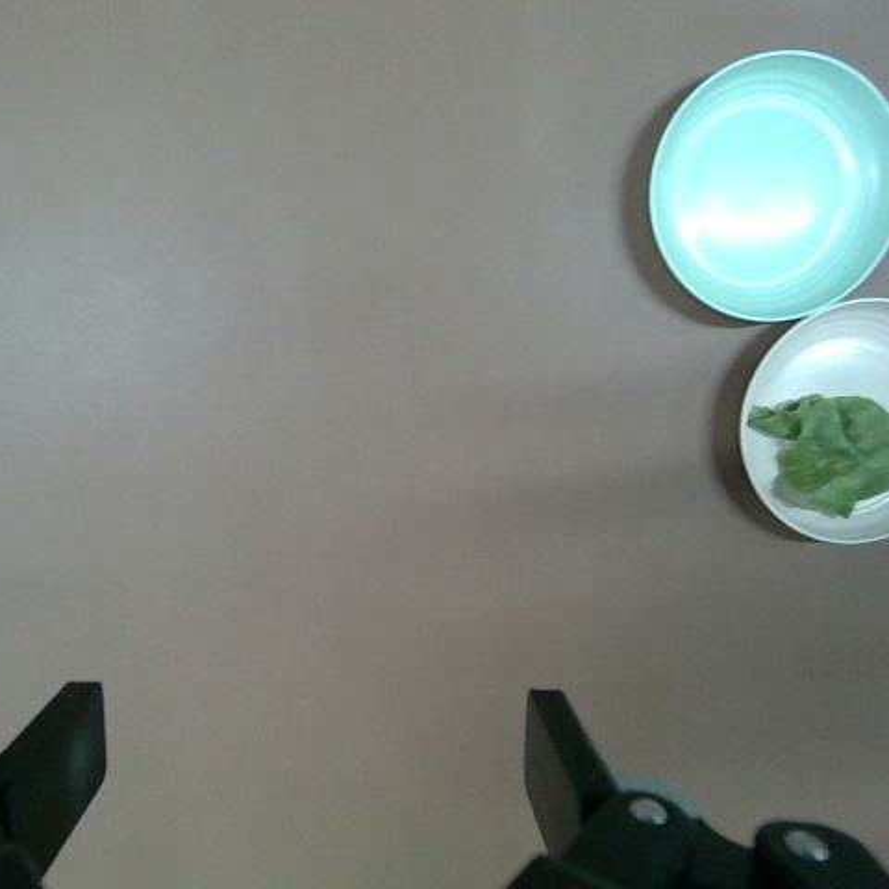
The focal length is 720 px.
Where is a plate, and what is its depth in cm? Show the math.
Location: (776, 189)
Edge pixels: (682, 281), (874, 89)
Size in pixels = √((874 − 682)² + (281 − 89)²) = 272 px
True size ≈ 20.0 cm
Depth = focal length × true size / size in pixels = 720 × 20.0 / 272 = 52.9 cm
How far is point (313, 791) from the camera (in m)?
0.631
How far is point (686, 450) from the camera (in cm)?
59.6
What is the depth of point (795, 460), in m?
0.584
